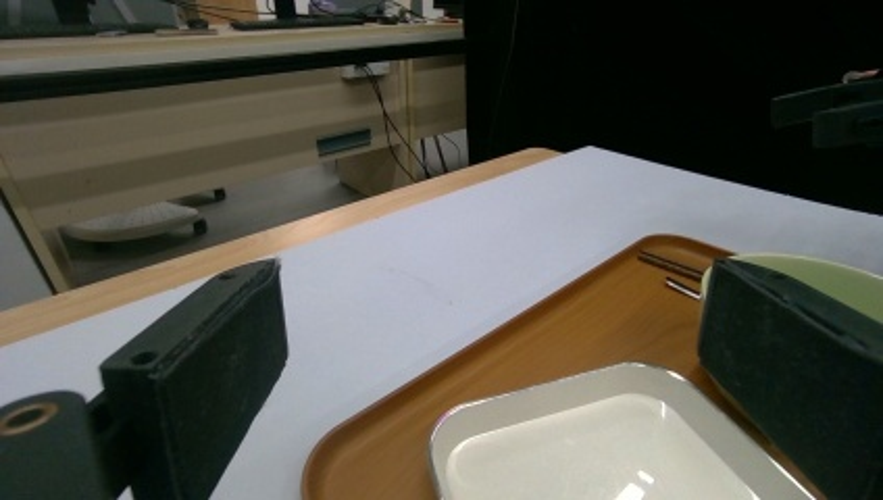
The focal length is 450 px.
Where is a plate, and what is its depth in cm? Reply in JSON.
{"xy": [615, 432], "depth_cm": 24.0}
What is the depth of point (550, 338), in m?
0.306
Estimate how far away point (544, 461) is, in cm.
22.4
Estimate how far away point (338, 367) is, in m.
0.288
